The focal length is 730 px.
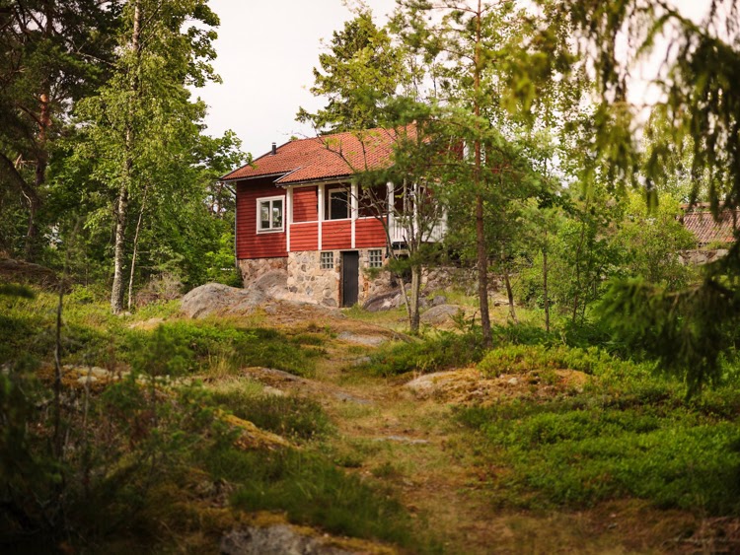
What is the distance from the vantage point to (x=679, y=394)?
32.1ft

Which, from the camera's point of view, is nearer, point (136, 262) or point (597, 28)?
point (597, 28)

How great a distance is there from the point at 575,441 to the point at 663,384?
2.62 meters

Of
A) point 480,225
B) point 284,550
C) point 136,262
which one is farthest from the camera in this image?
point 136,262

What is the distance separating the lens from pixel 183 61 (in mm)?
24703

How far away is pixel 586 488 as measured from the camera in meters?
7.09

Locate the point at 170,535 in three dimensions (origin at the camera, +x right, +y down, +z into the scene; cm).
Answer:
(-155, 200, 563)

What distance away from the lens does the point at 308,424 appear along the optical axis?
895cm

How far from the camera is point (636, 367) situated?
1161 cm

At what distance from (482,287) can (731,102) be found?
847cm

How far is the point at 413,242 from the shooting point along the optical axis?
800 inches

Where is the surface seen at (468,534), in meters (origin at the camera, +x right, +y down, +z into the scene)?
(0.86, 2.24, 6.34)

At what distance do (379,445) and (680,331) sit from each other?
3.82 meters

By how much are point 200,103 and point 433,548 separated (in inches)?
862

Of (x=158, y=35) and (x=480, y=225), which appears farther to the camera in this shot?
(x=158, y=35)

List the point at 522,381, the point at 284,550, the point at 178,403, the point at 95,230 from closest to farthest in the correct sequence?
the point at 284,550
the point at 178,403
the point at 522,381
the point at 95,230

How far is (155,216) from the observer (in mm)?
24828

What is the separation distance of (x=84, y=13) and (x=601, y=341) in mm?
23903

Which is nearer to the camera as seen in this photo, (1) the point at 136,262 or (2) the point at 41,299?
(2) the point at 41,299

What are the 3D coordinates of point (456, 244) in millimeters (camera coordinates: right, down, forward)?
(1685, -635, 14203)

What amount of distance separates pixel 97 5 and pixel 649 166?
27.9m

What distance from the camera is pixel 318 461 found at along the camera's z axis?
7.42 meters

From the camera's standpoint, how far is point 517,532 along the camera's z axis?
6.32m
